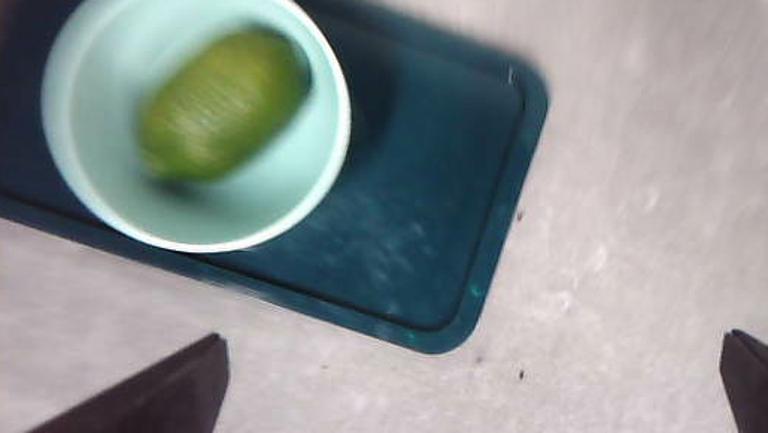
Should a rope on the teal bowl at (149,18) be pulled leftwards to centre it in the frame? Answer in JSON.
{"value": "no"}

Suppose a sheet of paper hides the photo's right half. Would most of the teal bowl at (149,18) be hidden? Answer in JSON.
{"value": "no"}

